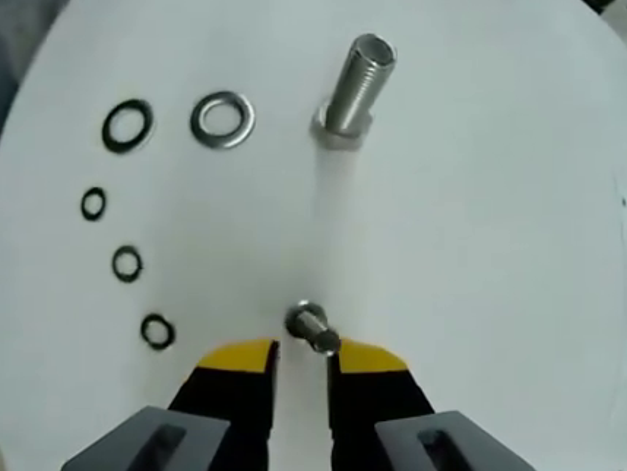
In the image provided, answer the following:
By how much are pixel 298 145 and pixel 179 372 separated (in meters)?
0.134

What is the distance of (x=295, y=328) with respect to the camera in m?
0.144

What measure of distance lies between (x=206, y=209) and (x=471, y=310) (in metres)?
0.157

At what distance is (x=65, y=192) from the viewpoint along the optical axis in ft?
0.445

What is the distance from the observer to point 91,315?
130mm

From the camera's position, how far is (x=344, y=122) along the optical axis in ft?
0.475

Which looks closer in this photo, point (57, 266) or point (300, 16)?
point (57, 266)

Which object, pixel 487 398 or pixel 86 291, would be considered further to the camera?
pixel 487 398

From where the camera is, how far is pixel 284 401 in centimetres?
14.0

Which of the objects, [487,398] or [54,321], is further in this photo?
[487,398]

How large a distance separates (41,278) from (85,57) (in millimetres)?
155

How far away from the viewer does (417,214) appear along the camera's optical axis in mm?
165

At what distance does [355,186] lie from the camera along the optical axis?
16.2 centimetres

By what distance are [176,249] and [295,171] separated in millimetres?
73

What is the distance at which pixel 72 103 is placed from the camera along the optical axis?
0.469ft

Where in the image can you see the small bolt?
(310, 326)

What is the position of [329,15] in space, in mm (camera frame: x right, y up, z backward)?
(14, 155, -180)

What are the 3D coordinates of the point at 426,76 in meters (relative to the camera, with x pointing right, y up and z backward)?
(0.079, 0.106, -0.182)
